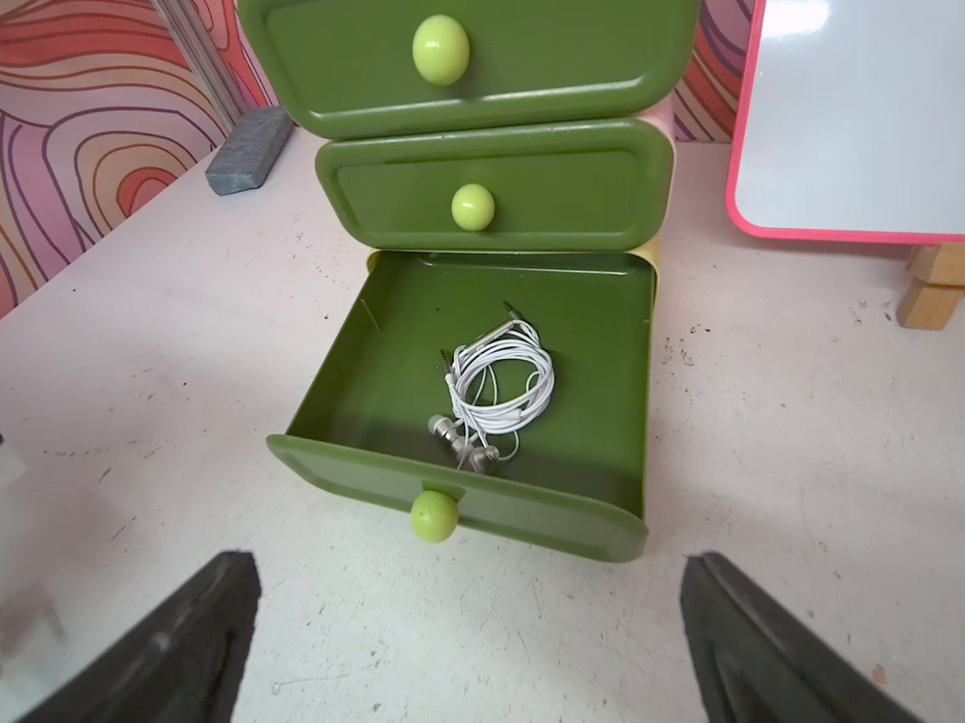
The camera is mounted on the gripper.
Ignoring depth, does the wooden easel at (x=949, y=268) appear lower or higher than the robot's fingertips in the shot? higher
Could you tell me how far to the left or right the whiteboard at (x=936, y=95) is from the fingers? 0.235 metres to the right
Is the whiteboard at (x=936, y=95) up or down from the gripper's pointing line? up
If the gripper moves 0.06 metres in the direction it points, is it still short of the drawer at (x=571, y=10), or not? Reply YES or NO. YES
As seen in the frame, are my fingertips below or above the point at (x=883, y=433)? below
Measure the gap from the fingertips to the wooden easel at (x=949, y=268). 0.315 metres
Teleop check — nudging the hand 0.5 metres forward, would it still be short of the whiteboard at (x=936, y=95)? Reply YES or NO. NO
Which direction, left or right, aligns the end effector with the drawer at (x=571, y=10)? right
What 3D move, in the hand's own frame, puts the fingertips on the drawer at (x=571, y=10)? 0.037 metres to the right, 0.115 metres up, 0.155 metres forward
